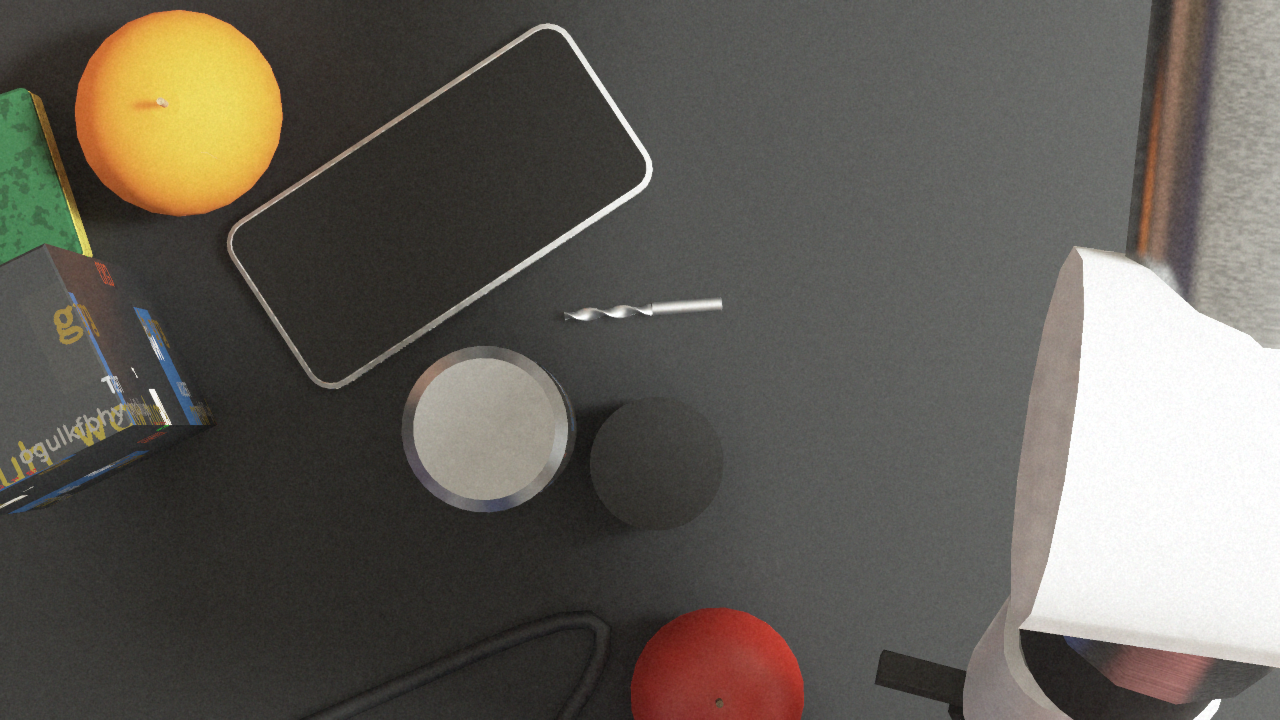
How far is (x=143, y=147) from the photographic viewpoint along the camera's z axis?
42.59 inches

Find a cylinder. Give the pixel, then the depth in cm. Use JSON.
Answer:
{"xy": [656, 463], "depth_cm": 110.0}

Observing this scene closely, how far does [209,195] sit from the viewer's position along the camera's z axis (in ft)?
3.598

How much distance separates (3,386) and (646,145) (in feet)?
0.935

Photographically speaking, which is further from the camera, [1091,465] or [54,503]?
[54,503]

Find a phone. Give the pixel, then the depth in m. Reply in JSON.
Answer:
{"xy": [439, 206], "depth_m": 1.136}

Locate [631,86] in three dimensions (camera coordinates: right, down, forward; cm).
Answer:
(-0.3, -9.8, 114.5)

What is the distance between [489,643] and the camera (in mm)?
1135

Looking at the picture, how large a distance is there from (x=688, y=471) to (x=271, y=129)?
187mm

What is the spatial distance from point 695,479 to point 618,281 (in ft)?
0.283

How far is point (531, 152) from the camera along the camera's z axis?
1.136m

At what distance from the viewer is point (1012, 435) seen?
3.748 ft

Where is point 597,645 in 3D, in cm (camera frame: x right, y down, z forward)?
(-1.5, 10.2, 113.5)

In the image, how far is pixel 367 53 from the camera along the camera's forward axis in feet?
3.758

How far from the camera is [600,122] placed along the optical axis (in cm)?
113.7

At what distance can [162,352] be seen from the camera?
42.98 inches

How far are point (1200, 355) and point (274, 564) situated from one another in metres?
0.453

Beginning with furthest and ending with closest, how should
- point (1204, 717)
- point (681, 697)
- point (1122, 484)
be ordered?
point (681, 697), point (1204, 717), point (1122, 484)

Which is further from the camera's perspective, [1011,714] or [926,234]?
[926,234]
